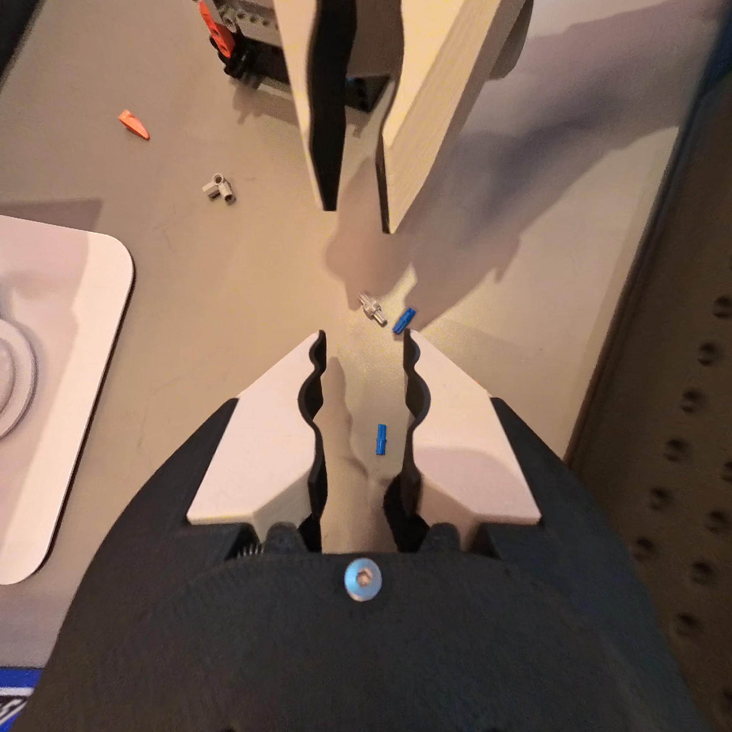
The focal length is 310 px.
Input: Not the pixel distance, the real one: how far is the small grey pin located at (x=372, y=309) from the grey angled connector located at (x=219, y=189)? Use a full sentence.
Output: distance from the small grey pin located at (x=372, y=309) to the grey angled connector located at (x=219, y=189) is roughly 12.9 cm
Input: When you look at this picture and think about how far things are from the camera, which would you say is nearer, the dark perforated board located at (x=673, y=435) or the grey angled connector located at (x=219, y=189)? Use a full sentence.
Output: Checking the dark perforated board located at (x=673, y=435) against the grey angled connector located at (x=219, y=189), the one with less depth is the dark perforated board.
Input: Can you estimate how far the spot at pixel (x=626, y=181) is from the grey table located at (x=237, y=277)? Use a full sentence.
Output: distance from the grey table located at (x=237, y=277) to the spot at pixel (x=626, y=181) is roughly 22.7 cm
